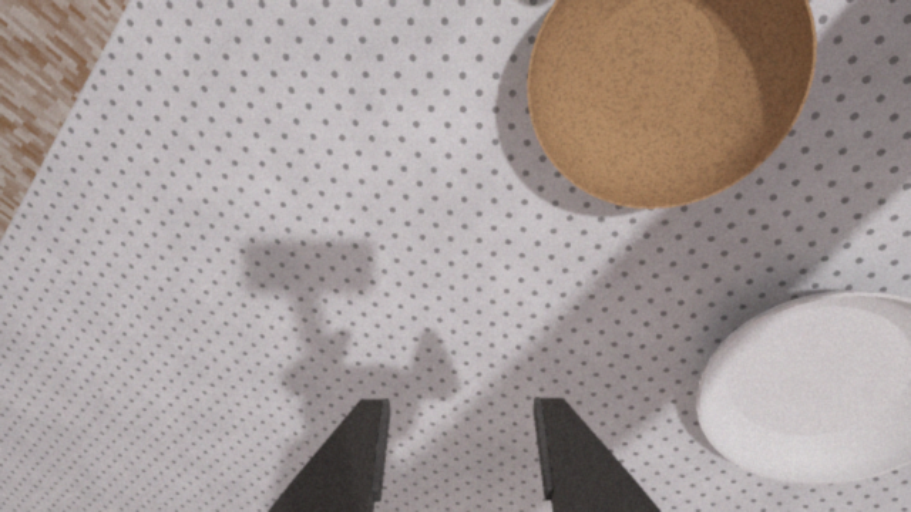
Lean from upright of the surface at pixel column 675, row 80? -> 90°
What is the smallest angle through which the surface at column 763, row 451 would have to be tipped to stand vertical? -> 49°
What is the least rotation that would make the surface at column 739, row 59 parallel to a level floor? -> 34°
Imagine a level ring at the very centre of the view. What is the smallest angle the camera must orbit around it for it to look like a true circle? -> 30°
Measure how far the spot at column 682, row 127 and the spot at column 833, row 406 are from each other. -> 19 cm
